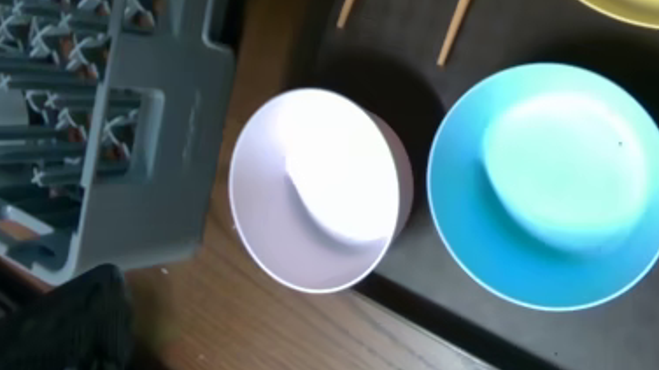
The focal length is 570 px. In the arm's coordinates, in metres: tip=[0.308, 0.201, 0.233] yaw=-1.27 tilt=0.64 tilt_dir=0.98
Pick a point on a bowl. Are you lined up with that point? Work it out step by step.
Bowl: at (551, 165)
Where the gripper would land, going straight down: (589, 191)
Offset right in the picture: about -0.021 m
Offset up in the picture: about 0.014 m
Picture right, in the arm's axes = (cos(yaw), sin(yaw)) = (cos(-1.27), sin(-1.27)) = (0.296, -0.955)
Picture up, in the arm's axes = (-sin(yaw), cos(yaw)) = (0.955, 0.296)
Move = offset right * picture right + offset up * picture up = -0.021 * (0.296, -0.955) + 0.014 * (0.955, 0.296) = (0.007, 0.024) m
Goal = tip + move = (0.308, 0.201) + (0.007, 0.024) = (0.315, 0.225) m
Distance to move = sqrt(0.007^2 + 0.024^2) = 0.025 m
Lined up (within 0.02 m)? 0.025 >= 0.02, so no
